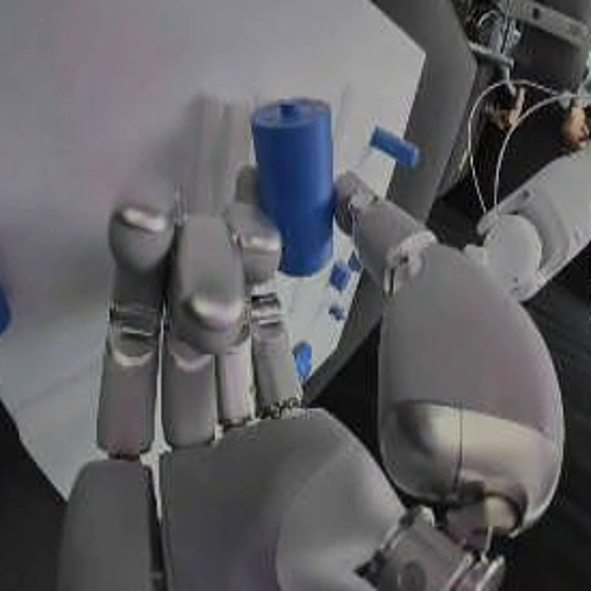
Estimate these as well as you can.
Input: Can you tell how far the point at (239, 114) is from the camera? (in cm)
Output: 12.9 cm
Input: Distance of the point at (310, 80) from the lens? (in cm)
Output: 15.4 cm
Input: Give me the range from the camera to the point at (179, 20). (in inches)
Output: 3.4 in
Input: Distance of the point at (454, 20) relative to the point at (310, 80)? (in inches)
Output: 12.6 in
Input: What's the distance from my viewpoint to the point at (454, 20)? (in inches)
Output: 11.3 in
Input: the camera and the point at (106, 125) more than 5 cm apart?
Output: yes
